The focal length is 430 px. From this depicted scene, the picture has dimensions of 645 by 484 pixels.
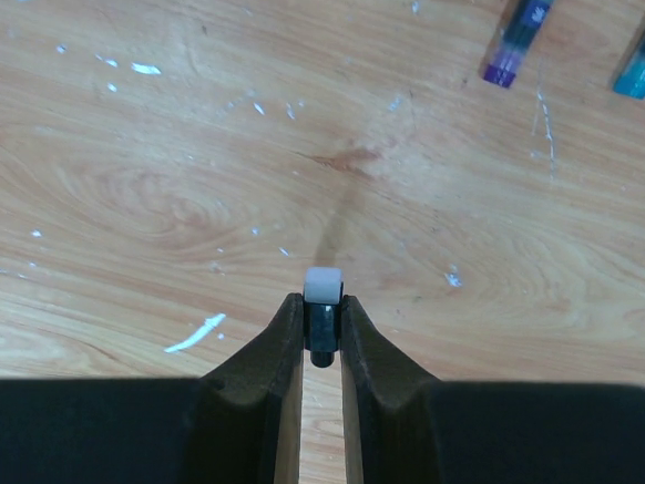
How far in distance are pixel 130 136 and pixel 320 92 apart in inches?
2.67

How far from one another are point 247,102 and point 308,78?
0.022 m

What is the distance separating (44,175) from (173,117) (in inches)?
2.10

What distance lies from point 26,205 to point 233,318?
0.089 meters

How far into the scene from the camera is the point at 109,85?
143 millimetres

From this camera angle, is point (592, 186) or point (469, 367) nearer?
point (592, 186)

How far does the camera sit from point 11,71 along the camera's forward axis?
0.141m

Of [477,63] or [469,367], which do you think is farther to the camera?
[469,367]

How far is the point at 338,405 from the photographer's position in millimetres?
205

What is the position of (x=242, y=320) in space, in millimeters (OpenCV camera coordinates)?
(-34, 33, 183)

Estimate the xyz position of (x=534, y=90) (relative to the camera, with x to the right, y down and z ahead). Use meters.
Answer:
(0.072, -0.051, 0.145)

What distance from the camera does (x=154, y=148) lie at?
5.98 inches

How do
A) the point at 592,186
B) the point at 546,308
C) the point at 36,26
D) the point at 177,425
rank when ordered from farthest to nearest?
the point at 546,308 > the point at 592,186 > the point at 36,26 > the point at 177,425

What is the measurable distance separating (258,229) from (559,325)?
0.136 meters

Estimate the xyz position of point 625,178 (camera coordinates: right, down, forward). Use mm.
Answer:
(113, -24, 158)

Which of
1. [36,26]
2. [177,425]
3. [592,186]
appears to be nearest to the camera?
[177,425]

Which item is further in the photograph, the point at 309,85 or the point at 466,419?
the point at 309,85

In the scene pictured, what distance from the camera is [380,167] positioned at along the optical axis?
0.510ft

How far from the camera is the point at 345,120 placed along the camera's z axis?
0.148m

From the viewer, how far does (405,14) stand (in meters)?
0.135

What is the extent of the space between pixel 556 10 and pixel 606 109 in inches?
1.52

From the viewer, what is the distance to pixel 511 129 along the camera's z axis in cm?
15.0

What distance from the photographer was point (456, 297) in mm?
179
